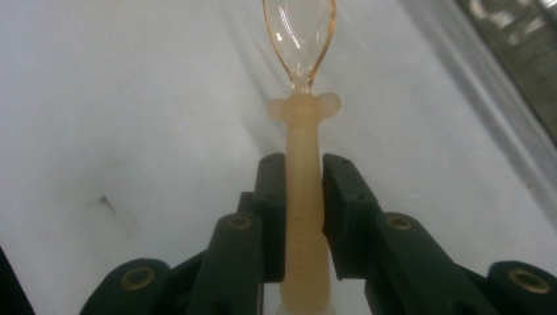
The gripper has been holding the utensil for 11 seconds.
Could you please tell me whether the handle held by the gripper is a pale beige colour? Yes, it is.
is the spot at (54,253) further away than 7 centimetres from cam yes
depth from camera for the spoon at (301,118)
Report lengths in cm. 8.4 centimetres
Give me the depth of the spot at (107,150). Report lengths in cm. 12.9 centimetres
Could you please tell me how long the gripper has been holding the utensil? 11 seconds
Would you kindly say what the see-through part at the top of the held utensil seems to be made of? It seems to be made of clear plastic or silicone.
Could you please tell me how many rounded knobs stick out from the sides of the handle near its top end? Two knobs
